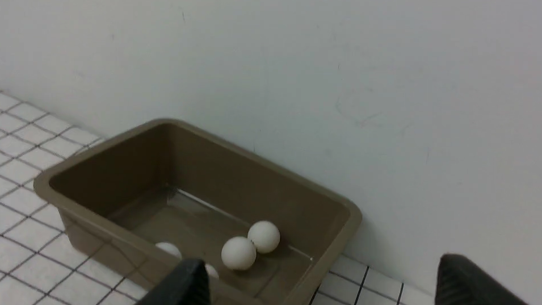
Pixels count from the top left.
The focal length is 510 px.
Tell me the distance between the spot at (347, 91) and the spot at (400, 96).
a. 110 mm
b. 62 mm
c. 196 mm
b
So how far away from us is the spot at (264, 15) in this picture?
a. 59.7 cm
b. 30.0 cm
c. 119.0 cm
a
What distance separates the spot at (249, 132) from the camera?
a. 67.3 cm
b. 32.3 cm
a
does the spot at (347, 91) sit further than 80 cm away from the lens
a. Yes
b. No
b
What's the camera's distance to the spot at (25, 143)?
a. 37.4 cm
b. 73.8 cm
b
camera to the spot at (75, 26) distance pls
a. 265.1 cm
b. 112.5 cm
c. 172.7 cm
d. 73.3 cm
d
